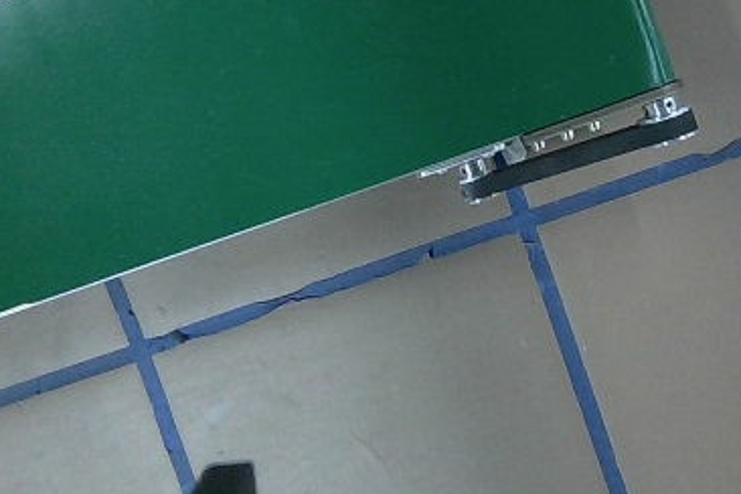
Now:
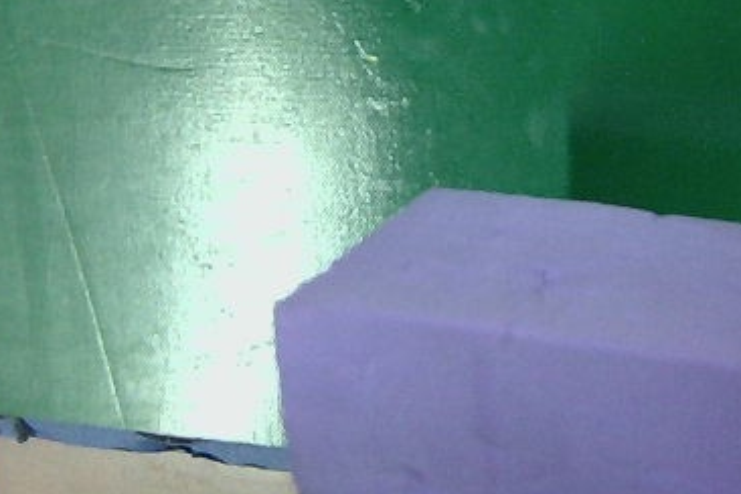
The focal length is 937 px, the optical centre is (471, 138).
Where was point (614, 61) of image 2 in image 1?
out of view
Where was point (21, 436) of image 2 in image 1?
[179, 342]
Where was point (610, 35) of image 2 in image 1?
out of view
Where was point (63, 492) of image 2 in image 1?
[217, 369]
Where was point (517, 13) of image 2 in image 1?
out of view
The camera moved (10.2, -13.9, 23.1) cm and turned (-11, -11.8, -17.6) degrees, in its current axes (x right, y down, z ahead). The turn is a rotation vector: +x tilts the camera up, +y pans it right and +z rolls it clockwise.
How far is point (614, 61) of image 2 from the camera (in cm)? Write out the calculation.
Same point in image 1: out of view, so can't triangulate
Depth ≈ 18.4 cm
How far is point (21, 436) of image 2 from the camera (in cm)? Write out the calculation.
Same point in image 1: (179, 342)
Lens distortion: small
With the camera's turn undone = (179, 342) rotated by (11, 11.8, 17.6) degrees = (363, 93)
Disparity in y = 93 - 436 = -343 px
Pixels from centre = 93 - 138 = -45 px
Depth = (focal length · move down - pixels from centre · move ahead) / disparity = (937 · (-13.9) - (-45) · 23.1) / (-343) = (-13024.3 - (-1039.5)) / (-343) = -11984.8 / (-343) = 34.9 cm
